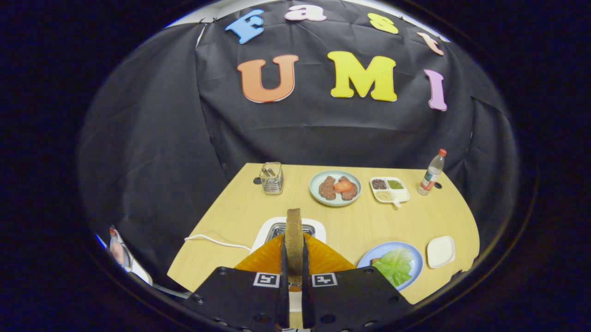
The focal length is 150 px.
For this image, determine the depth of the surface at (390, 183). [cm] About 55.3 centimetres.
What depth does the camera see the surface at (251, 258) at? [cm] 8.6 centimetres from the camera.
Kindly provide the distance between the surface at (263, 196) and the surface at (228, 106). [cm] Just about 58.9 centimetres.
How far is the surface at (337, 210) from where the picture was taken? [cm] I'd estimate 47.4 centimetres.
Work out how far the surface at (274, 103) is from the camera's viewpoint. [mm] Depth: 696 millimetres.
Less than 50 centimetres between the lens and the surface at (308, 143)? no
